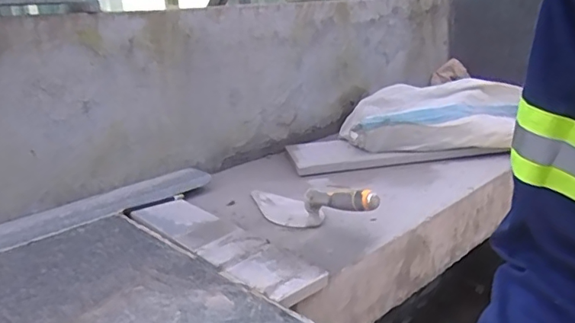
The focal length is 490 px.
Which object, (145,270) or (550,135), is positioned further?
(145,270)

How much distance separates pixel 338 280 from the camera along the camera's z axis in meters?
0.685

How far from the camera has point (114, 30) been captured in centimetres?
89.6

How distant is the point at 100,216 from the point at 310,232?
358 mm

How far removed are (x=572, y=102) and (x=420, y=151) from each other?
0.751 meters

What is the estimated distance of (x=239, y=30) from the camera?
1082mm

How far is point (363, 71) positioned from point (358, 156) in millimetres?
396

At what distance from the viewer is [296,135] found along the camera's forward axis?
1232 millimetres

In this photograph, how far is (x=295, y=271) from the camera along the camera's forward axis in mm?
643

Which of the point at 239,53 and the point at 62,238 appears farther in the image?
the point at 239,53

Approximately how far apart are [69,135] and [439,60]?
1250mm

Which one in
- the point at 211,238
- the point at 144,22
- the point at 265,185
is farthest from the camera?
the point at 265,185

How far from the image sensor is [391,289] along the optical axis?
2.568 ft

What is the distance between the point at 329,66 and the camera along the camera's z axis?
1297 millimetres

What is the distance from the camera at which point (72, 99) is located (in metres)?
0.856

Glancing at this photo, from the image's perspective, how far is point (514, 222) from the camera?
37.0cm

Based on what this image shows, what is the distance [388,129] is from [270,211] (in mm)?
334

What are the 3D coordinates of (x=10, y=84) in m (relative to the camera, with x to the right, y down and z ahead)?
(-0.434, -0.121, 0.766)

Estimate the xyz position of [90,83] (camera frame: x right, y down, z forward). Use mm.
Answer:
(-353, -140, 876)

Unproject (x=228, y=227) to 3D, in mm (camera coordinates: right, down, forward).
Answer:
(-97, 108, 804)

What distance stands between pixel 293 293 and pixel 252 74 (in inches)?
24.88

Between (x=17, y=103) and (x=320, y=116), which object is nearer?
(x=17, y=103)

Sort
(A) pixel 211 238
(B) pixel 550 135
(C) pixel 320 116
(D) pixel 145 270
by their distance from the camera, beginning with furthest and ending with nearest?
1. (C) pixel 320 116
2. (A) pixel 211 238
3. (D) pixel 145 270
4. (B) pixel 550 135
